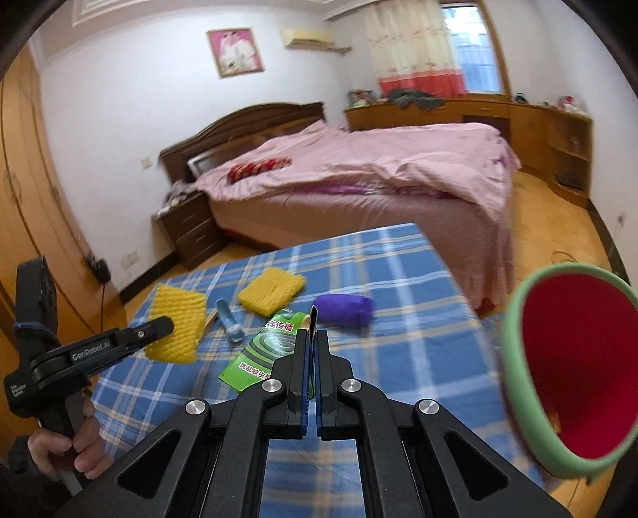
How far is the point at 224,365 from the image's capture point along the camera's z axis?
0.847 feet

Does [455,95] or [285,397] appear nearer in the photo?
[285,397]

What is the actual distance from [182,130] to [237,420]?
2375 millimetres

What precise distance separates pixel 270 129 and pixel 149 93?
1.328 meters

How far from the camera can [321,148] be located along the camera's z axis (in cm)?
171.3

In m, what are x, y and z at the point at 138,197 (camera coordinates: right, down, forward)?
(-1.440, -0.625, 1.593)

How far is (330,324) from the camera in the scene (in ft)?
0.886

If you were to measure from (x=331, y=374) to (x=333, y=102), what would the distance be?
3668 millimetres

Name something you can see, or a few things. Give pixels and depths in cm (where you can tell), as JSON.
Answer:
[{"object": "green box", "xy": [263, 351], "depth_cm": 14.0}, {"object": "green-rimmed bin", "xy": [522, 379]}]

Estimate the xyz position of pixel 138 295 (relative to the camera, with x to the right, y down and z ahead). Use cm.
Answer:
(-153.2, 19.9, 176.2)

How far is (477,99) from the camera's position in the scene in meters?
1.805

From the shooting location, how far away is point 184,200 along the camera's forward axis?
1621 mm

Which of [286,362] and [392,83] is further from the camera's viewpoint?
[392,83]

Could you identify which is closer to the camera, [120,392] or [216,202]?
[120,392]

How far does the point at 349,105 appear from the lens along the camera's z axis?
304.5 centimetres

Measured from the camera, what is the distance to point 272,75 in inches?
82.54

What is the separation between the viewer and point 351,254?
371mm

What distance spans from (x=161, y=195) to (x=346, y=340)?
2.127 metres
